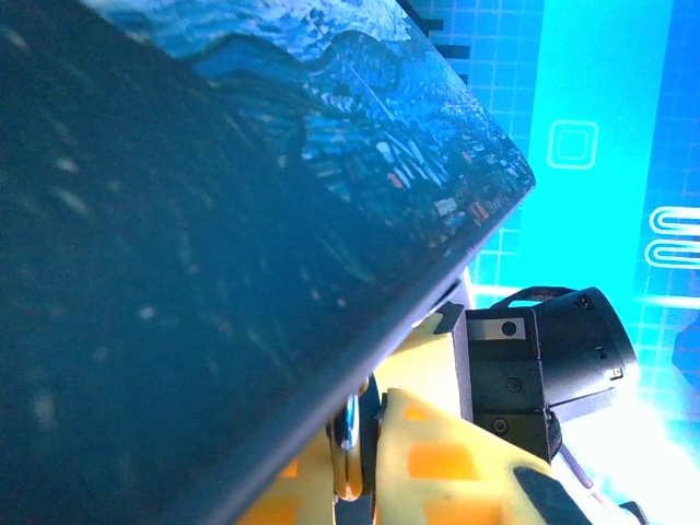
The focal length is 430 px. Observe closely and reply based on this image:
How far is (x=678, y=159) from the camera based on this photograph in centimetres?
66.9

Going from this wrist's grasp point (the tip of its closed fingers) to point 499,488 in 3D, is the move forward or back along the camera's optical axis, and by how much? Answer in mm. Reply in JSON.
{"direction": "back", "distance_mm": 37}

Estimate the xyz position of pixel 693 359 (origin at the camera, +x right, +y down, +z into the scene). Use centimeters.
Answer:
(57.6, 16.3, 70.5)

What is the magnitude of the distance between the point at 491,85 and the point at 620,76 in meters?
0.20

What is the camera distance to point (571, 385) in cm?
22.5

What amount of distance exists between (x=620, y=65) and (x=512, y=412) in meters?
0.71

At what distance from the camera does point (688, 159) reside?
26.29 inches

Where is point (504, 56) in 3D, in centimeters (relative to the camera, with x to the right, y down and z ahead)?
(24.5, -32.5, 66.7)

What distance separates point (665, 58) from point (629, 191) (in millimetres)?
208

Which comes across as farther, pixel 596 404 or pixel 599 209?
pixel 599 209

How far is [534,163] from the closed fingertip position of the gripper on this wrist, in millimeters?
690

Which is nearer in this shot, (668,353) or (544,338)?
(544,338)

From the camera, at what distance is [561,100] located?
67.0cm

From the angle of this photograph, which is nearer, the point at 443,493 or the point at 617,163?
the point at 443,493

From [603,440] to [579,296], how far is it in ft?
2.16

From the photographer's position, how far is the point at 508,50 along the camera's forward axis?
2.185 ft

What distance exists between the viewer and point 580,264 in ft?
2.29

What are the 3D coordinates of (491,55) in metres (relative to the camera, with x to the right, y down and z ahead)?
(0.224, -0.327, 0.668)

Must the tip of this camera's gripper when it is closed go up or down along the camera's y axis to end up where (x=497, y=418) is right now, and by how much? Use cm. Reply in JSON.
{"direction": "down", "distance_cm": 2.6}

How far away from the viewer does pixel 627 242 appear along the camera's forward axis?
689 millimetres

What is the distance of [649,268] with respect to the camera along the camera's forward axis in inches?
27.23

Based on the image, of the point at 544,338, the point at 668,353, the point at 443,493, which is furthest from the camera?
the point at 668,353

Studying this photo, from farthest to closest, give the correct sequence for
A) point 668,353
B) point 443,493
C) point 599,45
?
point 668,353, point 599,45, point 443,493

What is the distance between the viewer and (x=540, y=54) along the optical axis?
66.4 cm

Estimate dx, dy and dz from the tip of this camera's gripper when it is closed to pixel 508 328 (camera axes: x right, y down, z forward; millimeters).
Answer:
(65, -6, 86)

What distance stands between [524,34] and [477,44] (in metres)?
0.07

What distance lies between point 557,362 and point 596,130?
59.2cm
